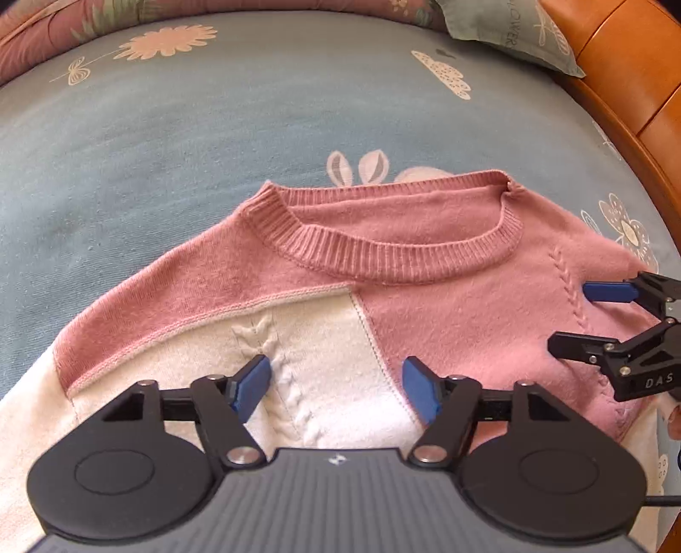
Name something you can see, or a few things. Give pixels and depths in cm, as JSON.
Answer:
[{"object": "blue flower-printed bedsheet", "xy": [191, 141], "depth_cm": 21.3}]

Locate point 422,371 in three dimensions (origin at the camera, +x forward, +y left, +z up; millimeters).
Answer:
(123, -35, -34)

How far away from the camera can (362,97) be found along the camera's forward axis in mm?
279

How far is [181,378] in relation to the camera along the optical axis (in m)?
0.138

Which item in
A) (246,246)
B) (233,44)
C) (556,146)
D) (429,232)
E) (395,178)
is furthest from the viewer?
(556,146)

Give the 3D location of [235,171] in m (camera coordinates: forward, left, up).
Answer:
(0.207, 0.072, 0.082)

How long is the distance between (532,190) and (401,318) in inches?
9.00

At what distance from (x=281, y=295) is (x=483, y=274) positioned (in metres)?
0.134

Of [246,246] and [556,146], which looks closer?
[246,246]

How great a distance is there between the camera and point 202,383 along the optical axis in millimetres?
95

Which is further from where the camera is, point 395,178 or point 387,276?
point 395,178

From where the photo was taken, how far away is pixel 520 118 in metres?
0.356

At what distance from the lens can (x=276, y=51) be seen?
303 mm

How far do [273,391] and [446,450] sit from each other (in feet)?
0.336

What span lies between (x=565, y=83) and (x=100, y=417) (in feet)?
3.281

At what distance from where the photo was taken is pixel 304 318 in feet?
0.540

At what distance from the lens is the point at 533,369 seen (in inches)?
6.80

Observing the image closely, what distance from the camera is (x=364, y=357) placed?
16.3 cm
